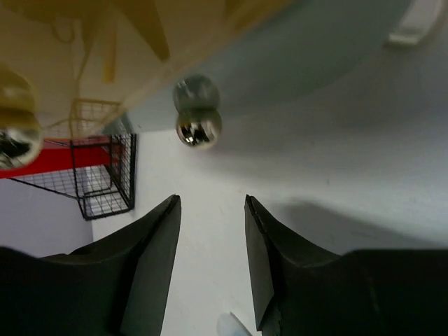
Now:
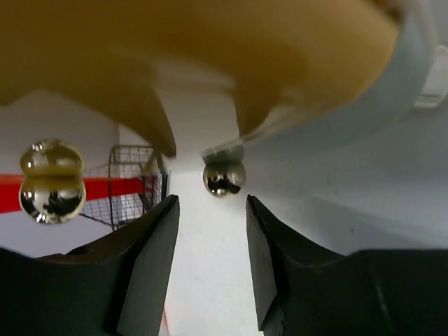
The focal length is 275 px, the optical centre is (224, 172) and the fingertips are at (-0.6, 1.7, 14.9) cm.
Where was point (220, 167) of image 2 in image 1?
[193, 114]
